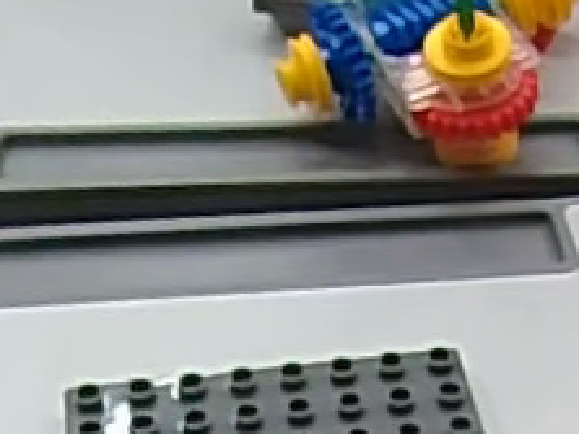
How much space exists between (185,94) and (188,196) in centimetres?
22.2

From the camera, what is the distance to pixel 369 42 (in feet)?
1.94

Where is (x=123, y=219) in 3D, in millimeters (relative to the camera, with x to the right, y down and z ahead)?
(-63, 1, 587)

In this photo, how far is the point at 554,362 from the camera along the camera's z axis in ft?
1.64

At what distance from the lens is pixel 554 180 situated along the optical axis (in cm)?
58.5

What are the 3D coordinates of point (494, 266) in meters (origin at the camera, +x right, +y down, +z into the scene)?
(0.074, 0.018, 0.549)

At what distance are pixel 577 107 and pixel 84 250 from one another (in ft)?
0.69

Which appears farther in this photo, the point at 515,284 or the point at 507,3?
the point at 507,3

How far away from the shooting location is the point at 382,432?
46.5 cm

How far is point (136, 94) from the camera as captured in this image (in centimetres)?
80.9

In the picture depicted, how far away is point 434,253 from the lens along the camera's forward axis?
55.7cm

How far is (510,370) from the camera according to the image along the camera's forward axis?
49.4 centimetres

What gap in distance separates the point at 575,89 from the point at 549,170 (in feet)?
0.20

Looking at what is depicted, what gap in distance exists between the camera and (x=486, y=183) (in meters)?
0.59

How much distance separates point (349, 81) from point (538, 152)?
0.08 metres

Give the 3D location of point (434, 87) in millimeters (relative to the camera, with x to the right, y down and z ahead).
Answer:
(55, -49, 573)

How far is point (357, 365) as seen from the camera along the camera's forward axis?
1.599 ft

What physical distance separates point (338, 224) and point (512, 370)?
4.30 inches

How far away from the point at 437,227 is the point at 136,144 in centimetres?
12.8
